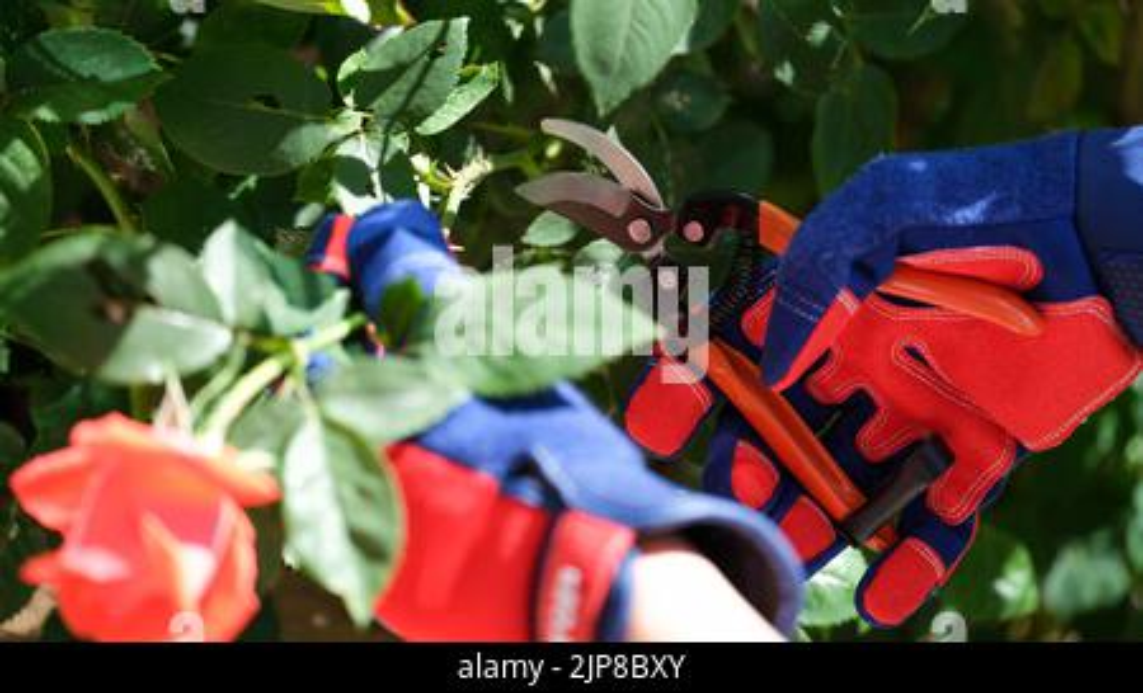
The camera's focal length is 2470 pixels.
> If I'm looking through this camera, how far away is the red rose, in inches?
Roughly 27.3 inches
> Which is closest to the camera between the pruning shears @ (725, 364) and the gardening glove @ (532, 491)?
The gardening glove
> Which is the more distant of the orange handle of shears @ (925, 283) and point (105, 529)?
The orange handle of shears @ (925, 283)
